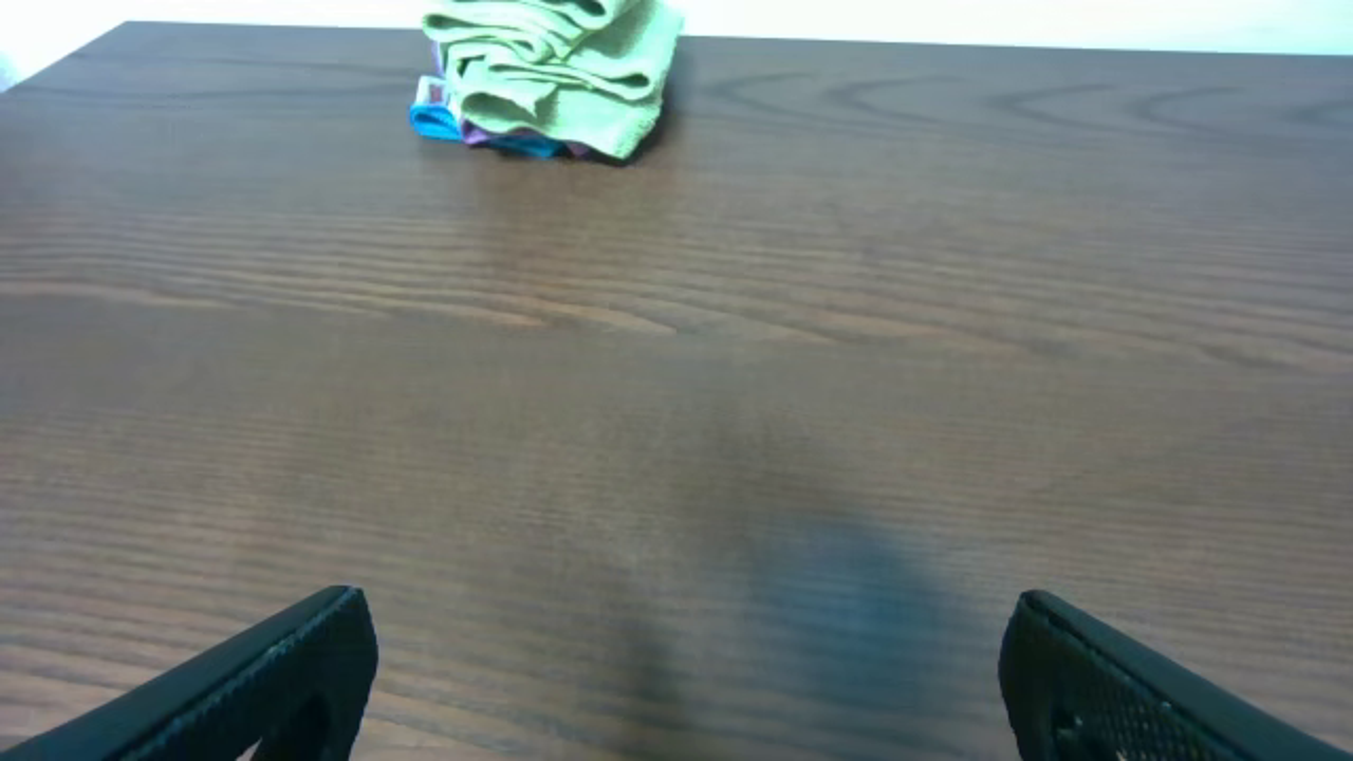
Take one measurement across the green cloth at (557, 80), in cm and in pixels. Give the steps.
Actual span: about 12.2 cm
Edge pixels: (447, 80), (664, 80)
Span in pixels = 664 - 447 = 217 px
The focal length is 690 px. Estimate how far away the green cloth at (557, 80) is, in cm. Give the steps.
Distance from the camera = focal length * actual span / span in pixels = 690 * 12.2 / 217 = 38.8 cm
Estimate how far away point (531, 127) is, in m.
0.40
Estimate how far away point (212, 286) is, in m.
0.35
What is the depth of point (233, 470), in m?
0.27
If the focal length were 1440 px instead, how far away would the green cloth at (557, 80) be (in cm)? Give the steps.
Distance from the camera = focal length * actual span / span in pixels = 1440 * 12.2 / 217 = 81.0 cm
